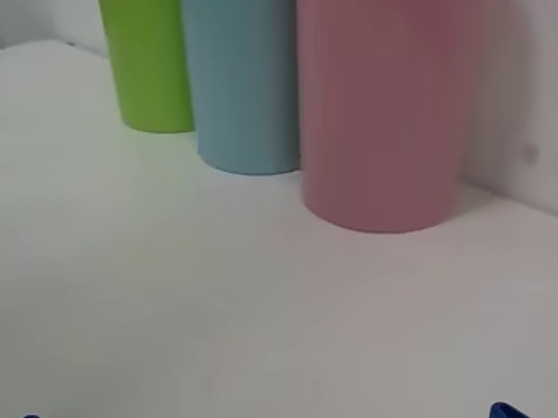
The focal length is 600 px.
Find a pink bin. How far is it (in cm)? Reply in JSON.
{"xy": [389, 52], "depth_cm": 44.0}
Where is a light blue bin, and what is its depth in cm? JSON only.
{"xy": [237, 2], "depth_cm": 52.8}
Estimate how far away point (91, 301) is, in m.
0.466
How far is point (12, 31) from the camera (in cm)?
124.0
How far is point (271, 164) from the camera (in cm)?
62.7
